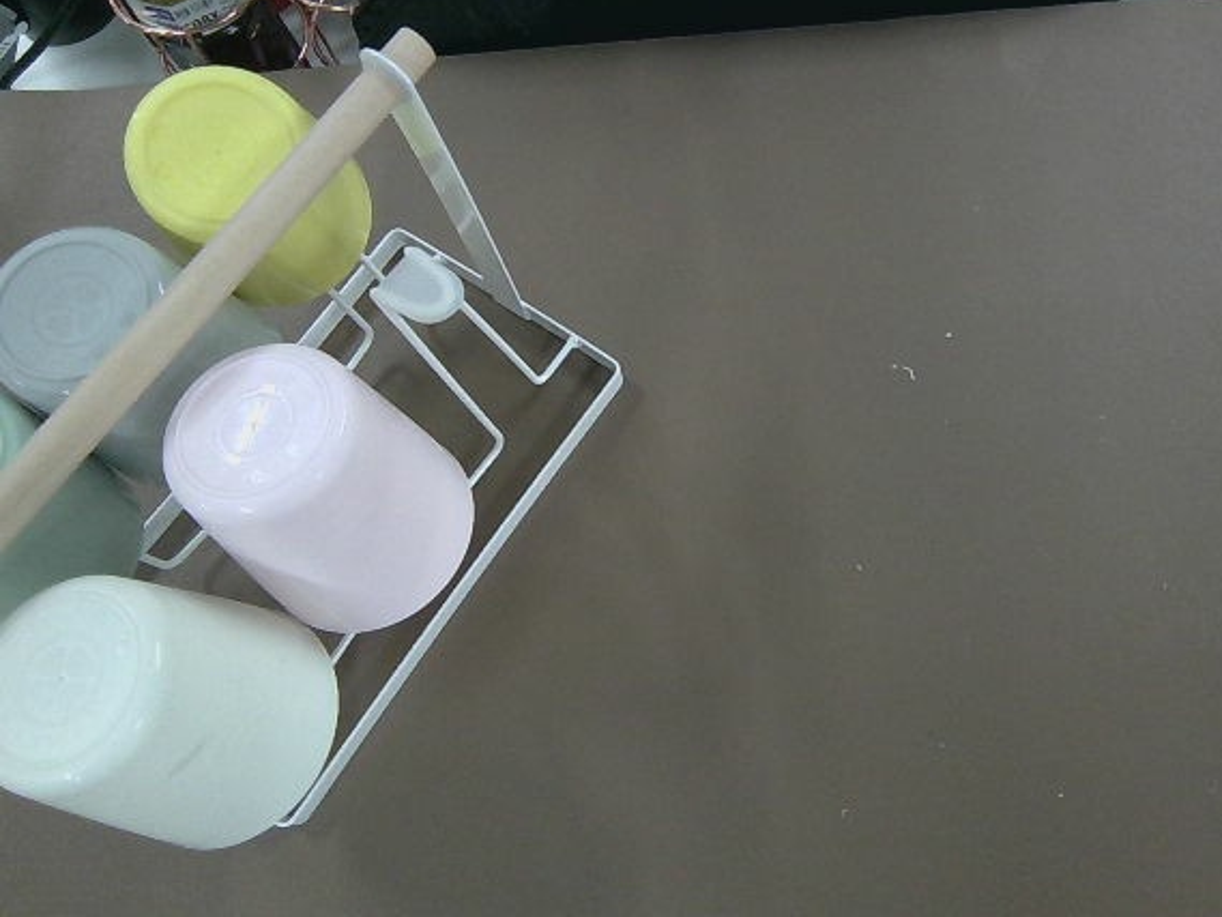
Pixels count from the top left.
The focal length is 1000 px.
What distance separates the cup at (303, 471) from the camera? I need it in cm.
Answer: 27.1 cm.
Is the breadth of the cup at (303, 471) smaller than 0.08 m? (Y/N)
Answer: Y.
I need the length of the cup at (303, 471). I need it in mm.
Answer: 100 mm.
